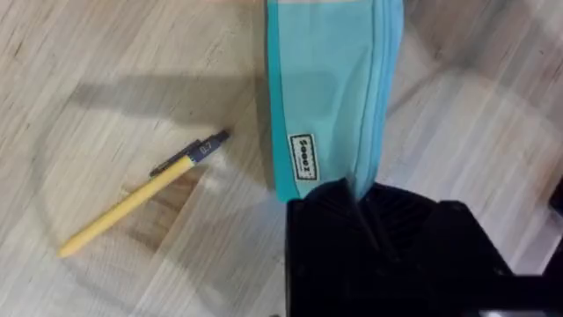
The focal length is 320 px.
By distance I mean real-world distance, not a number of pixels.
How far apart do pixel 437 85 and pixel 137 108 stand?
0.836 ft

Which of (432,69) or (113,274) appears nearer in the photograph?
(113,274)

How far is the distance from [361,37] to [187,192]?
6.43 inches

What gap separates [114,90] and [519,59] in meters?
0.36

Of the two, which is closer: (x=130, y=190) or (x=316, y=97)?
(x=316, y=97)

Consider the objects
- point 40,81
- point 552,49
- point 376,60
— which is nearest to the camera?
point 376,60

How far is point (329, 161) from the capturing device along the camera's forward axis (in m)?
0.20

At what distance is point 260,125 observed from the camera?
25.6cm

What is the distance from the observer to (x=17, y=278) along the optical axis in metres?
0.23

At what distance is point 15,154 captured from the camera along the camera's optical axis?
21.8 centimetres

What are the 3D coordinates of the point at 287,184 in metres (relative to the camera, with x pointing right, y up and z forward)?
(0.006, -0.016, 0.232)

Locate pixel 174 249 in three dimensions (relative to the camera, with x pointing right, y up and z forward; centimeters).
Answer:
(-8.1, -6.8, 24.8)

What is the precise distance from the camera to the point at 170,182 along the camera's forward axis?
0.24 meters

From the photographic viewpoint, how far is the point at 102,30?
22.3 cm

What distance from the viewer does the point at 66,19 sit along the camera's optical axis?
218 millimetres

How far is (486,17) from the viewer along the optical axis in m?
0.30

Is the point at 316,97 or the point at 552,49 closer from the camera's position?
the point at 316,97

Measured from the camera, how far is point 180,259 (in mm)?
250

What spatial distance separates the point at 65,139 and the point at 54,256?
8.4cm

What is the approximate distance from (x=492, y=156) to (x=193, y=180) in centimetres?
28.2

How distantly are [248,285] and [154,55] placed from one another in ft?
0.64

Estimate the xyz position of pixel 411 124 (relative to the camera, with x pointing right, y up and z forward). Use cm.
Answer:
(11.9, 3.3, 28.7)

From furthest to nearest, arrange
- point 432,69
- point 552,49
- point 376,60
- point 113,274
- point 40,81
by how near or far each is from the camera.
point 552,49 → point 432,69 → point 113,274 → point 40,81 → point 376,60
